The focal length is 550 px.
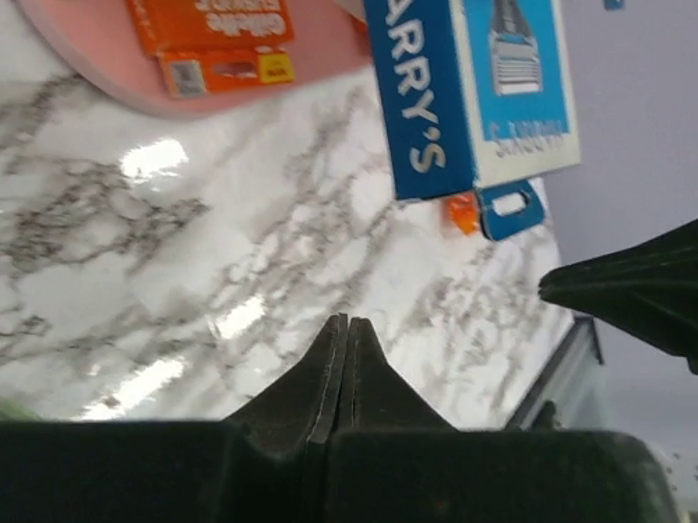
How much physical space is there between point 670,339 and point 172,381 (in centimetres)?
28.2

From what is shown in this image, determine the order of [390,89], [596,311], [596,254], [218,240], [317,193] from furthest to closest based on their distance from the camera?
[596,254] → [317,193] → [218,240] → [596,311] → [390,89]

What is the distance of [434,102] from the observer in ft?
0.57

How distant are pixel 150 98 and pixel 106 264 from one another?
98 mm

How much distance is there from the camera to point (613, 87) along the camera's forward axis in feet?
2.38

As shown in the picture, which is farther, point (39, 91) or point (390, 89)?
point (39, 91)

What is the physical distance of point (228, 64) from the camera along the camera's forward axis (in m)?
0.33

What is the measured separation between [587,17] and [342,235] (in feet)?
1.67

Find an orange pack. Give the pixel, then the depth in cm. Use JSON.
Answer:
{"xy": [208, 2], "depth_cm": 31.6}

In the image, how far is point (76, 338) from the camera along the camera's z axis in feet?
0.99

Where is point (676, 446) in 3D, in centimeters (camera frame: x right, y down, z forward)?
(55.5, 31.5, 89.4)

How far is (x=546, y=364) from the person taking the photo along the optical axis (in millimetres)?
767

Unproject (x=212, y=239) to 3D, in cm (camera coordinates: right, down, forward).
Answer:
(-9.1, -1.5, 37.2)

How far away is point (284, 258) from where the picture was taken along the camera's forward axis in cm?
41.6

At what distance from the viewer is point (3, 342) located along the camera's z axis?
0.911 feet

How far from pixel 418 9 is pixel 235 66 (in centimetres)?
19.3

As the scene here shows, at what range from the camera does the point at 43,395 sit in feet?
0.95

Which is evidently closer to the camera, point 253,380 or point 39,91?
point 39,91

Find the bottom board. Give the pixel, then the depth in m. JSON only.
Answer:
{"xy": [91, 52], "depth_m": 0.288}
